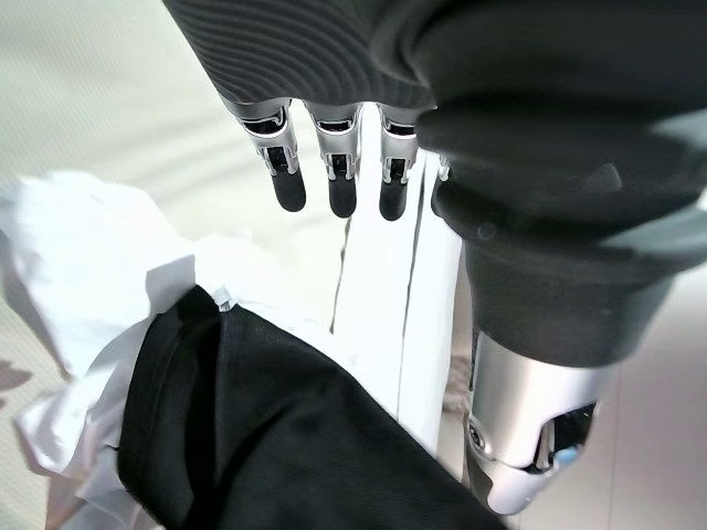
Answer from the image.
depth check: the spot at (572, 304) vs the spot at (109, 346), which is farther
spot at (109, 346)
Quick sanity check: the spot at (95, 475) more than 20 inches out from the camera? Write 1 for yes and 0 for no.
0
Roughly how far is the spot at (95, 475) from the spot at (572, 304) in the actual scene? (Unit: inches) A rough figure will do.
12
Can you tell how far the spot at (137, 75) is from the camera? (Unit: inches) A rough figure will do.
10
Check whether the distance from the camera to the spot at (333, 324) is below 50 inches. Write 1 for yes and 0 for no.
1
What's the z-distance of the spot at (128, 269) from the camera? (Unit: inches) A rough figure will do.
10
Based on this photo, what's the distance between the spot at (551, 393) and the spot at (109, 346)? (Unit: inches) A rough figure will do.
11
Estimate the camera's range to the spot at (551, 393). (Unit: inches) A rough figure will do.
3
